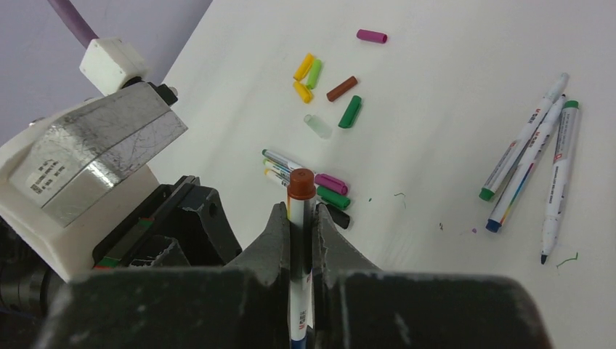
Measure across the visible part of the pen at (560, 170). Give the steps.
Physical span ≈ 13.3 cm
Endpoints: (546, 261), (572, 100)
Span in pixels = √((572 − 546)² + (261 − 100)²) = 163 px
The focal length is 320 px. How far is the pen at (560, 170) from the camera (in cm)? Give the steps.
Distance from the camera = focal length × physical span ÷ span in pixels = 320 × 13.3 ÷ 163 = 26.1 cm
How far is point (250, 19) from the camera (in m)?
0.586
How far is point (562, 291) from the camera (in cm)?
21.9
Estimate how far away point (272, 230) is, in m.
0.108
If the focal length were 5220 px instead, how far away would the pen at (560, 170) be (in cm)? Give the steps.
Distance from the camera = focal length × physical span ÷ span in pixels = 5220 × 13.3 ÷ 163 = 425.9 cm
